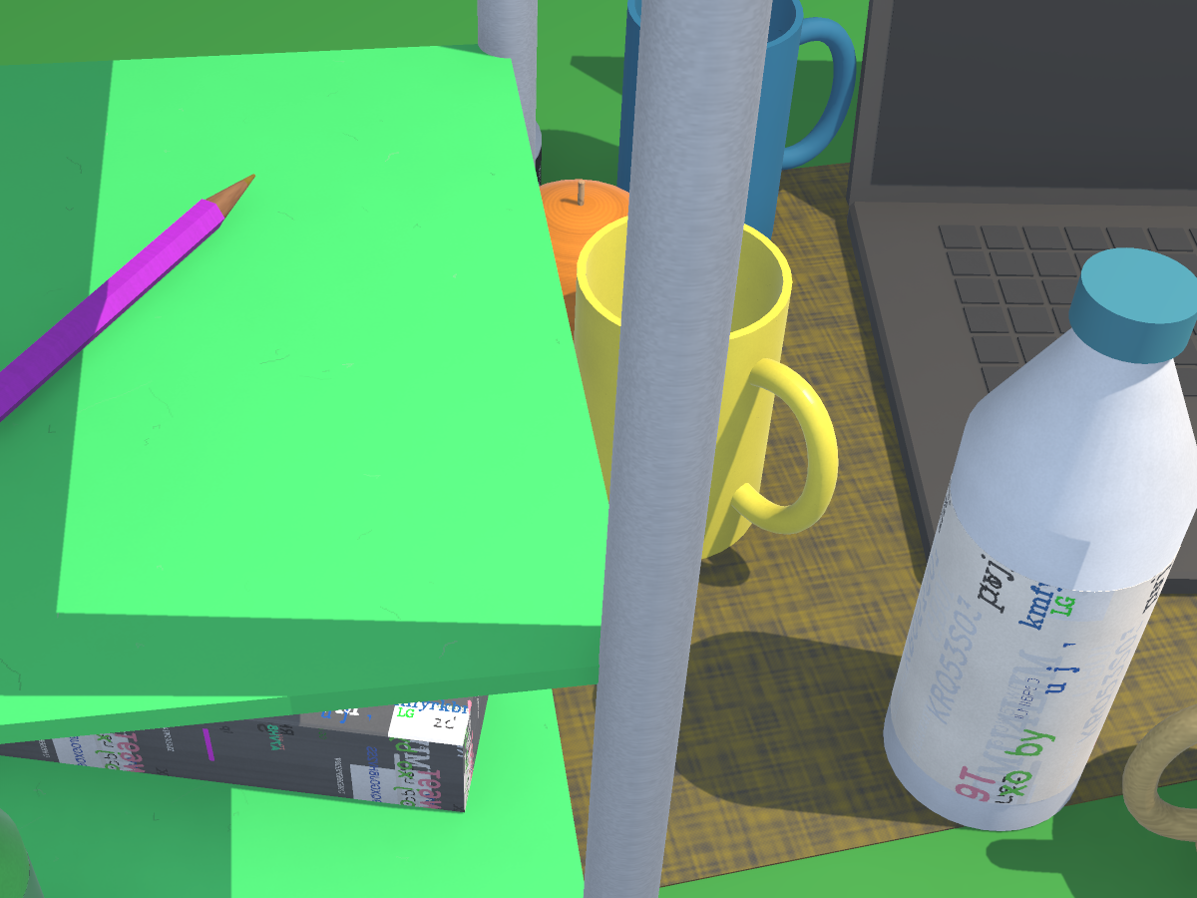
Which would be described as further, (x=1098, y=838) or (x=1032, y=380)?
(x=1098, y=838)

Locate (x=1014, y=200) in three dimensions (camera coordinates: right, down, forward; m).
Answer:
(0.189, -0.113, 0.742)

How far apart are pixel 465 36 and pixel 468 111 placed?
380 mm

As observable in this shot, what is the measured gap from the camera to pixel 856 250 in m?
0.723

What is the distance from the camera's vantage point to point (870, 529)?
2.004 ft

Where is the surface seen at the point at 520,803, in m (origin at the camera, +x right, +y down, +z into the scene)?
(-0.025, 0.111, 0.512)

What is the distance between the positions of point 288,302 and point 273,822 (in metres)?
0.174

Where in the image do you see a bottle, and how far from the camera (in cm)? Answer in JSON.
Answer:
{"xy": [1049, 554], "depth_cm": 43.1}

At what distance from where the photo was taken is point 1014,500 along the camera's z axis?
429 millimetres

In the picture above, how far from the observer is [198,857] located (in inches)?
19.43

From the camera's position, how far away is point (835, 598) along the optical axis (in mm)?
586

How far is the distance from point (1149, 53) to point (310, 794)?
0.475 m

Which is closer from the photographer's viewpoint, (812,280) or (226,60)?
(226,60)

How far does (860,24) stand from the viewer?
2.878 ft

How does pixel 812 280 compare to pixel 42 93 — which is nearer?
pixel 42 93

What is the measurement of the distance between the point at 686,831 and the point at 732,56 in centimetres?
33.2

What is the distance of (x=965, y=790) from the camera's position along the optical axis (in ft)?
1.668

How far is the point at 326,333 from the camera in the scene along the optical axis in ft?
1.364
